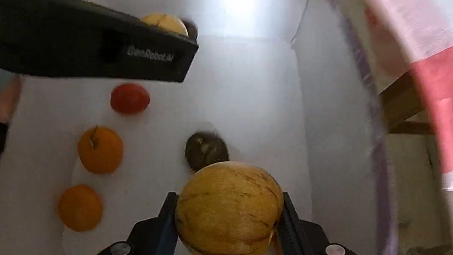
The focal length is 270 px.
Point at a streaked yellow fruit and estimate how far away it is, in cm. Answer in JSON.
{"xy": [229, 207], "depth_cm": 9.2}
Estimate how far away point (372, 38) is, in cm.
23.2
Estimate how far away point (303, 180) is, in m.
0.252
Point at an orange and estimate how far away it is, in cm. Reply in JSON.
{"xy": [100, 147], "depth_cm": 21.4}
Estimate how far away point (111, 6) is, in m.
0.273
